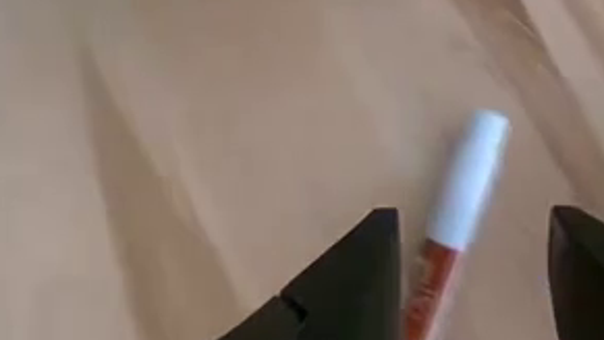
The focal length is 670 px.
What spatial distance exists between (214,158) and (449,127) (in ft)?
0.196

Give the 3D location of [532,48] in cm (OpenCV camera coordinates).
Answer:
(5.4, -2.9, 15.1)

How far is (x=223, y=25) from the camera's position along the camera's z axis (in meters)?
0.175

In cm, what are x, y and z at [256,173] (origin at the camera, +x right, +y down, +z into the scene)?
(-1.1, 0.0, 17.2)

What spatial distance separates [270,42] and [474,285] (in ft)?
0.255

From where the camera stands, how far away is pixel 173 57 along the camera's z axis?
0.179 m

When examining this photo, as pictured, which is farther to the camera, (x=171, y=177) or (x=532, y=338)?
(x=171, y=177)

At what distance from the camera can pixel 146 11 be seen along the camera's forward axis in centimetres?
18.2

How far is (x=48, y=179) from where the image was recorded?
0.625 ft

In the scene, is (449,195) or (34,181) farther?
(34,181)

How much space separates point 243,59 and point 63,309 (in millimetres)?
81

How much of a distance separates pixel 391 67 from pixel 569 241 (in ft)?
0.273

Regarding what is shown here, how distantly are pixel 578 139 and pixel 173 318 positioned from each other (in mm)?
109

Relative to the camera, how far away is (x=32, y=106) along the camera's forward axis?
0.192m

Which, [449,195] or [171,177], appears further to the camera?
[171,177]

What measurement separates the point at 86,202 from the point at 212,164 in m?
0.036

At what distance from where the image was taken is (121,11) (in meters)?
0.184

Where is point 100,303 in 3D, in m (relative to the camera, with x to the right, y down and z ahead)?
(-0.050, 0.034, 0.186)

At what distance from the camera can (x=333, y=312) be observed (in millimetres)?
72

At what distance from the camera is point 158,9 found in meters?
0.181

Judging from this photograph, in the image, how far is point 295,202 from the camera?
169mm
